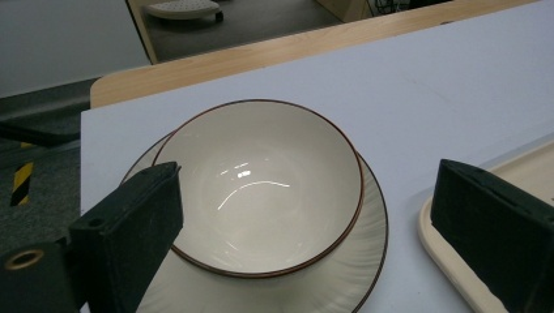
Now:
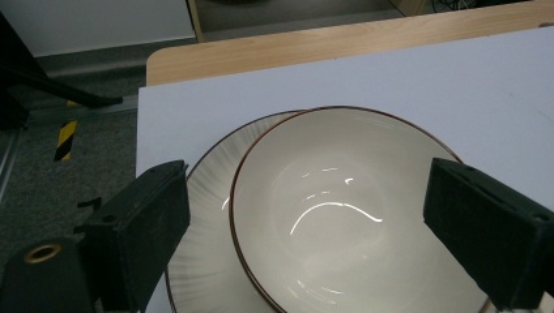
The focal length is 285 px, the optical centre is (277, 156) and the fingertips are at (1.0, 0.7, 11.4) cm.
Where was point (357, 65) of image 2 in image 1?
[282, 71]
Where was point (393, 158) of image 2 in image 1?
[304, 140]
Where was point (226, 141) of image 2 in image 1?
[158, 144]
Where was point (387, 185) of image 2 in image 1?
[301, 164]
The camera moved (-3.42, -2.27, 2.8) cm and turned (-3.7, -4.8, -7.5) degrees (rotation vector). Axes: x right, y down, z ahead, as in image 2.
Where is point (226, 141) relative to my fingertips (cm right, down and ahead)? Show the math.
In image 1: (158, 144)
Lens distortion: small
Without the rotation = (158, 144) rotated by (3.7, 4.8, 7.5) degrees = (188, 113)
Shift in x = 188 - 226 = -38 px
Pixels from centre = 188 - 277 = -89 px
Depth = (focal length × move right - pixels from centre × move ahead) / shift = (285 × (-3.42) - (-89) × 2.8) / (-38) = (-974.7 - (-249.2)) / (-38) = -725.5 / (-38) = 19.1 cm
Right of the camera = (x - centre x) × depth / focal length = (226 - 277) × 19.1 / 285 = -3.4 cm
Down from the camera = (y - centre y) × depth / focal length = (141 - 156) × 19.1 / 285 = -1.0 cm
From the fingertips = (right, down, depth) - fingertips = (-3.4, -1.0, 19.1) - (1.0, 0.7, 11.4) = (-4.4, -1.7, 7.7) cm
Would the fingertips close on that exact spot? no
